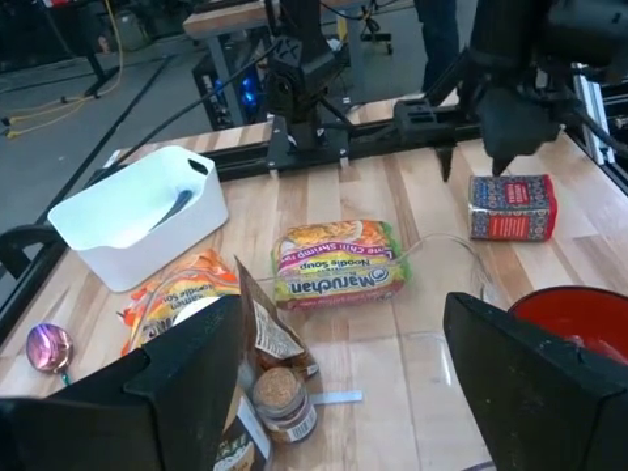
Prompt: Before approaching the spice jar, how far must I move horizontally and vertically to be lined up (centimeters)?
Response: Needs 3.0cm to the left and 15.7cm down to point at the spice jar.

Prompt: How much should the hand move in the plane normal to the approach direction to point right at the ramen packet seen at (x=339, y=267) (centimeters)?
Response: To center the ramen packet seen at (x=339, y=267) on the tool axis, the gripper moves 1.6cm to the right and 11.2cm down.

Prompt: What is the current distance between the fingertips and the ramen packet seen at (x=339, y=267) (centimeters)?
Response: Something like 30.7cm.

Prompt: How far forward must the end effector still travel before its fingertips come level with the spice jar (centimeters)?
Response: Around 14.5cm forward.

